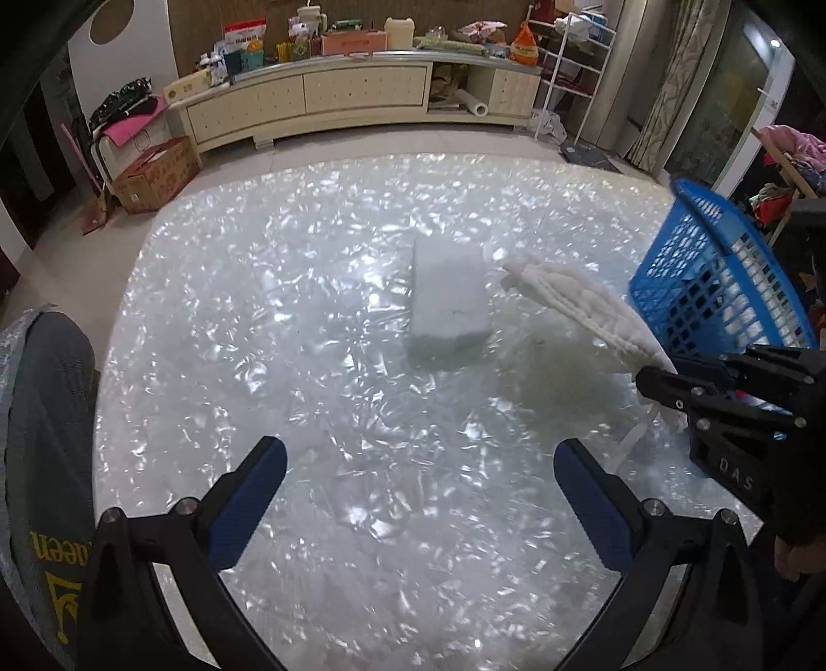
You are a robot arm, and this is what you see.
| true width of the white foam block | 5.6 cm |
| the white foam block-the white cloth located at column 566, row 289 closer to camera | the white cloth |
